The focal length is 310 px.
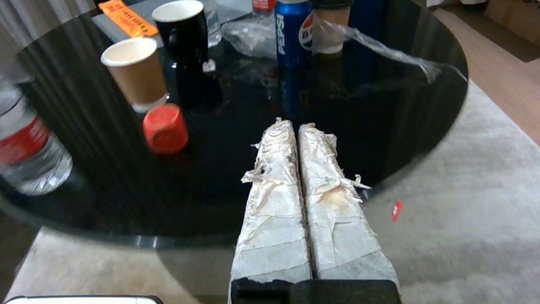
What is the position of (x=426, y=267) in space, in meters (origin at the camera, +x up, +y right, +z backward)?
(-0.273, 0.370, -0.723)

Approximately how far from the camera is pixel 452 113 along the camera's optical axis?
45.5 cm

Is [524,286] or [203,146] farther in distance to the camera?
[524,286]

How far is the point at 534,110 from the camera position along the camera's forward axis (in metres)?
1.094

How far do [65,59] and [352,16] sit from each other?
64.2 centimetres

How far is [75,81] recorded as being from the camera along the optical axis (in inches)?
23.11

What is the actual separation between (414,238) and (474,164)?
35.0 cm

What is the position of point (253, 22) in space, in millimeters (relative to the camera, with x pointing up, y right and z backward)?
(250, -33, -593)

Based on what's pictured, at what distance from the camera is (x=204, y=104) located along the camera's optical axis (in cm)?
50.7

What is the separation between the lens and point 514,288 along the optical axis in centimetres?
67.8

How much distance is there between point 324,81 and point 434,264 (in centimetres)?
52.8

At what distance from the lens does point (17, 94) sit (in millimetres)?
336

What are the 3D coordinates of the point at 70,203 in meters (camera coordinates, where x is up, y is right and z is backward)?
(-0.064, -0.248, -0.377)

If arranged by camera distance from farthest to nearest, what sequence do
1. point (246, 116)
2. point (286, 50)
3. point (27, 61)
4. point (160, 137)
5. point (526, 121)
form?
1. point (526, 121)
2. point (27, 61)
3. point (286, 50)
4. point (246, 116)
5. point (160, 137)

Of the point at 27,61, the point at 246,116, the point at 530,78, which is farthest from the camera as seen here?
the point at 530,78

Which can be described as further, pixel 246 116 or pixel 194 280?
pixel 194 280

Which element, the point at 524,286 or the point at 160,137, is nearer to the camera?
the point at 160,137

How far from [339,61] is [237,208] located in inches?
14.08

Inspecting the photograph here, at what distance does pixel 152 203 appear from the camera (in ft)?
1.216

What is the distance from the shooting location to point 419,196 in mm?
865

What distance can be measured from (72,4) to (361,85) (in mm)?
1536

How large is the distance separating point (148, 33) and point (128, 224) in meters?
0.507

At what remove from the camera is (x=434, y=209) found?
83.2cm
